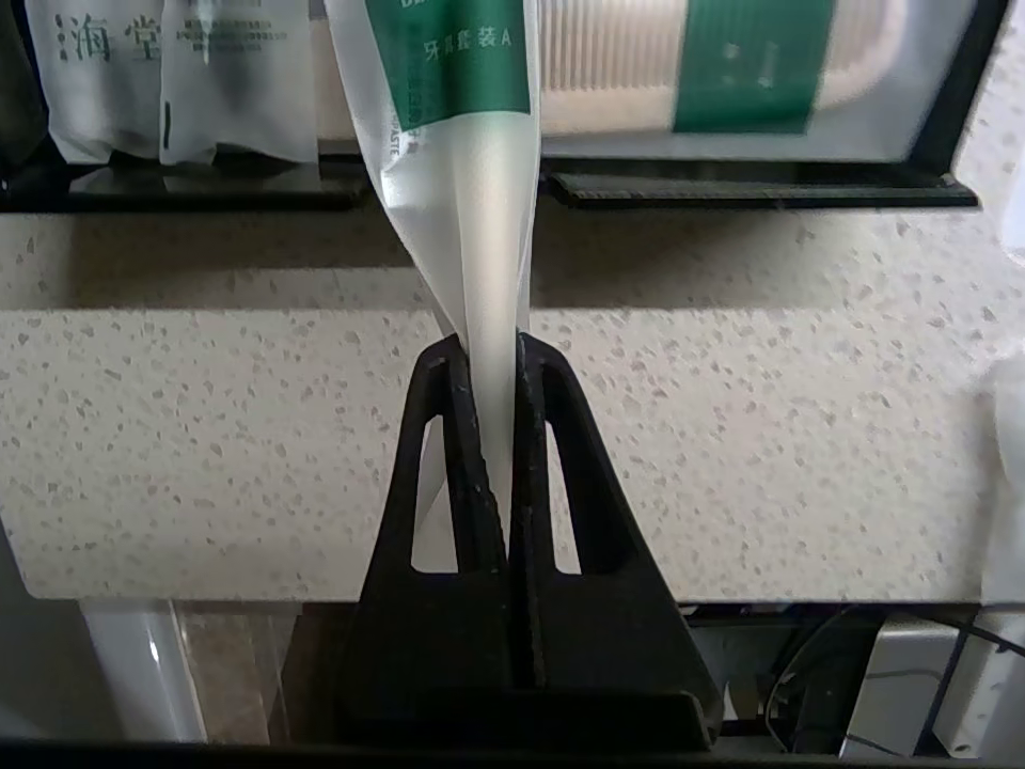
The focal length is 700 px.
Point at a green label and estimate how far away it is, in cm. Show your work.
Location: (453, 41)
Edges: (384, 65), (525, 53)
Size in pixels = √((525 - 384)² + (65 - 53)²) = 142 px
True size ≈ 2.5 cm
Distance from the camera = focal length × true size / size in pixels = 700 × 2.5 / 142 = 12.3 cm
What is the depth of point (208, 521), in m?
0.242
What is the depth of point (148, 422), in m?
0.225
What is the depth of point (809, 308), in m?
0.204
